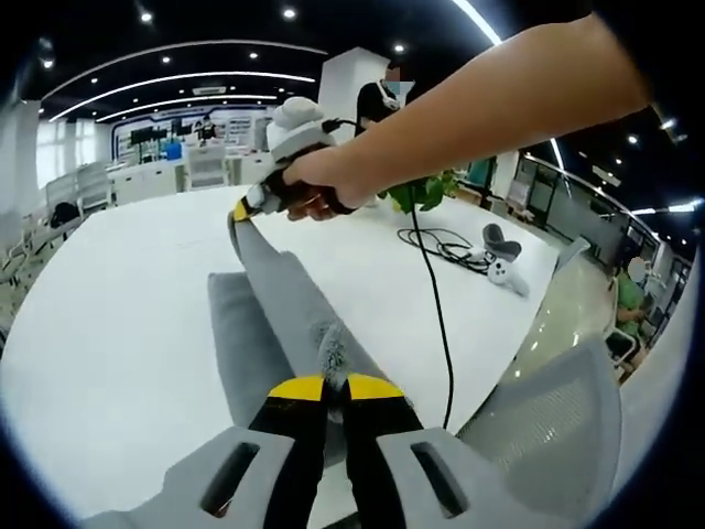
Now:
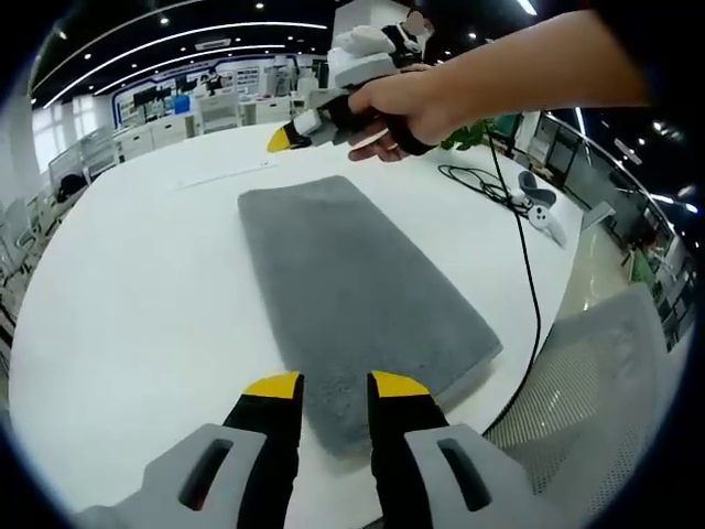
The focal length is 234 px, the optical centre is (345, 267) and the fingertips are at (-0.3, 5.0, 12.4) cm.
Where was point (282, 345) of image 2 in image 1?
[232, 407]
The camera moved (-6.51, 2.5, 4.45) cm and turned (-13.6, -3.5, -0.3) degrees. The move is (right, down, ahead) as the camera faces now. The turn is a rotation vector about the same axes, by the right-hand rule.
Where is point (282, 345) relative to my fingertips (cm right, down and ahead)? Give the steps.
In image 1: (232, 407)
Lens distortion: too large to triangulate
Depth: about 18.6 cm
Right of the camera: about -5.4 cm
Down from the camera: about 6.6 cm
From the fingertips = (right, down, depth) - fingertips = (-5.4, 6.6, 18.6) - (-0.3, 5.0, 12.4) = (-5.1, 1.6, 6.2) cm
Between the fingers? no
